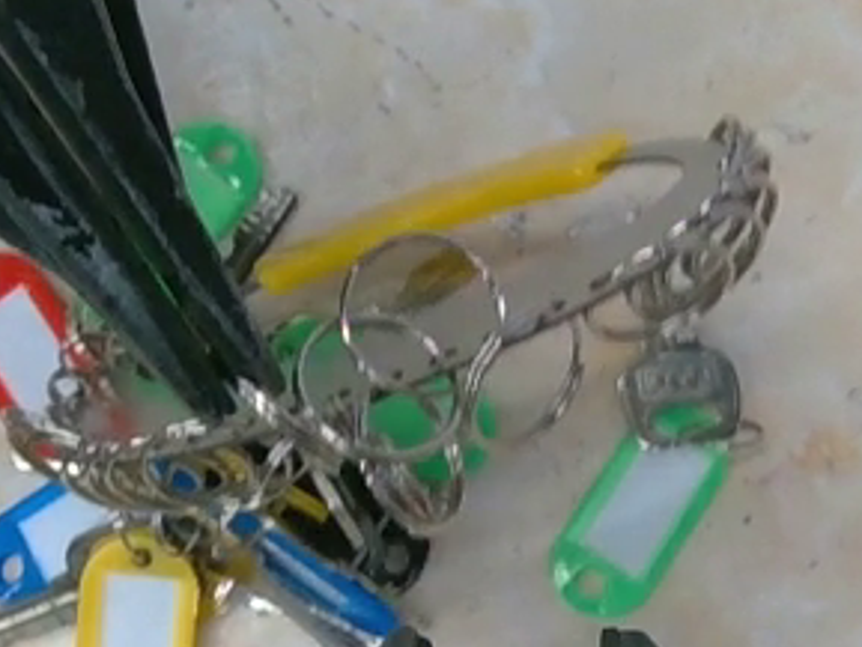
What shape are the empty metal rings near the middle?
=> They're round, like thin circular hoops.
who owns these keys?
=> Can't tell from the photo.
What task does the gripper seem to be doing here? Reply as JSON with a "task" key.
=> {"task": "handling a bunch of tagged keys on metal rings"}
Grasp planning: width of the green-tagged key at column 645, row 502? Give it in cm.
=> 2.2cm.
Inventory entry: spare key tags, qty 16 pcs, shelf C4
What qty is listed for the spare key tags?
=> 16 pcs
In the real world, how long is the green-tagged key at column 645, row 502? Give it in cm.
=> 4.1cm.
